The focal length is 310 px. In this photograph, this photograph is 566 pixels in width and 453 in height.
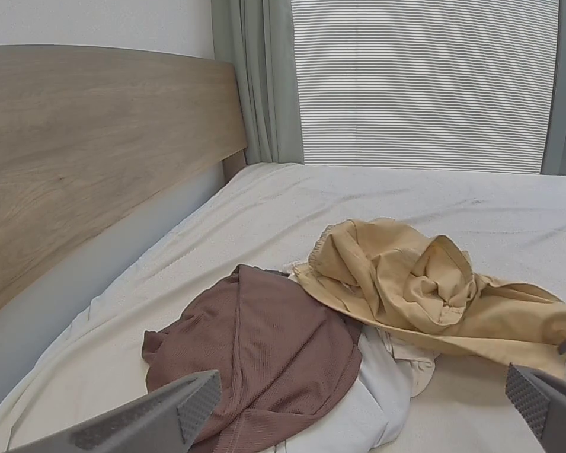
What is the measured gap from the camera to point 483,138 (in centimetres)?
130.2

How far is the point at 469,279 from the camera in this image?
42.2 centimetres

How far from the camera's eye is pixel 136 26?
2.516 feet

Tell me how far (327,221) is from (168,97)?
1.961 feet

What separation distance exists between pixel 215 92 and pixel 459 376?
120.7cm

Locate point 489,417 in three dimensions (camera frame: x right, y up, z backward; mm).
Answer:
(237, -239, -279)

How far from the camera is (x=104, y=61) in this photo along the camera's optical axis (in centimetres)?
62.8

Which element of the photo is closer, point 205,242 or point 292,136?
point 205,242

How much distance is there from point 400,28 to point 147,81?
1.138m

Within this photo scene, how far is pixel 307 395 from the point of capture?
0.319 meters

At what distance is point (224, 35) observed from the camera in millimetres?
1258

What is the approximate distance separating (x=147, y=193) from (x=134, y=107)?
0.221 m

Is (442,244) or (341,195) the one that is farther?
(341,195)

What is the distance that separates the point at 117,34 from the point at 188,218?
0.539 metres

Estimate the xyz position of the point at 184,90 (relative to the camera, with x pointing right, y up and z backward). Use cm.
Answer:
(-33.3, 43.5, -95.9)

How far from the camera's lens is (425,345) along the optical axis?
1.196 feet

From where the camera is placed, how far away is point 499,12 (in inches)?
40.92

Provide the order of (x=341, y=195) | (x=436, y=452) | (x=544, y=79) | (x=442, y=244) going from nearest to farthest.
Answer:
(x=436, y=452) < (x=442, y=244) < (x=341, y=195) < (x=544, y=79)

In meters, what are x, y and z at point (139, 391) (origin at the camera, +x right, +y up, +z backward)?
(-0.205, -0.220, -0.386)

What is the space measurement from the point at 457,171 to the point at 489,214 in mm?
523

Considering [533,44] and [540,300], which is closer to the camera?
[540,300]

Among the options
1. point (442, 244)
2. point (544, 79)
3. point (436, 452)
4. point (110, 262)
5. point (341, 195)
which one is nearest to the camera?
point (436, 452)

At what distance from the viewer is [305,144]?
151.7 centimetres
